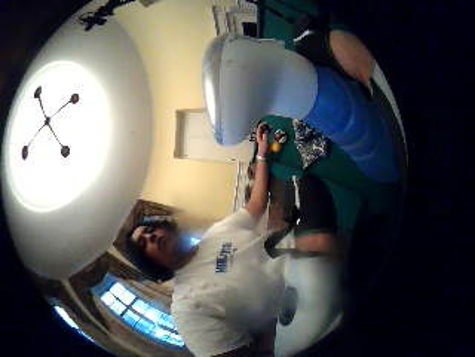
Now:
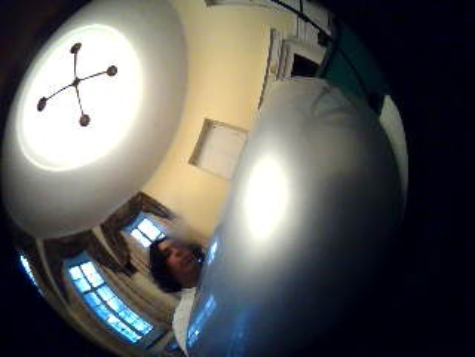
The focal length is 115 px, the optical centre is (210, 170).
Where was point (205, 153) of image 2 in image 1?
[187, 144]
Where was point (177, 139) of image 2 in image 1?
[157, 139]
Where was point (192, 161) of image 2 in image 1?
[177, 155]
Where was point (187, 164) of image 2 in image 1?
[173, 159]
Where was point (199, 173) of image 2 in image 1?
[188, 164]
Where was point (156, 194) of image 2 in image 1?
[154, 196]
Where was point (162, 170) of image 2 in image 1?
[153, 173]
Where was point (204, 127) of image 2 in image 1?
[177, 119]
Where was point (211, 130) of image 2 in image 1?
[186, 119]
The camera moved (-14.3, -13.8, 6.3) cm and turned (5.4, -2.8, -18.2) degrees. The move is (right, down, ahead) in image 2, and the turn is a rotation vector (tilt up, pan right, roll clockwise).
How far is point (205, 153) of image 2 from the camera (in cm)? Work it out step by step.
Match in image 1: (187, 144)
Lens distortion: small
With the camera's turn undone = (187, 144) rotated by (-5.4, 2.8, 18.2) degrees = (200, 150)
Shift in x = 200 - 205 = -5 px, too small to triangulate
Depth ≈ 350.6 cm
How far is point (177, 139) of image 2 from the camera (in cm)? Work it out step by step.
Match in image 1: (157, 139)
Lens distortion: small
With the camera's turn undone = (157, 139) rotated by (-5.4, 2.8, 18.2) degrees = (175, 137)
Shift in x = 175 - 177 = -2 px, too small to triangulate
Depth ≈ 357.7 cm
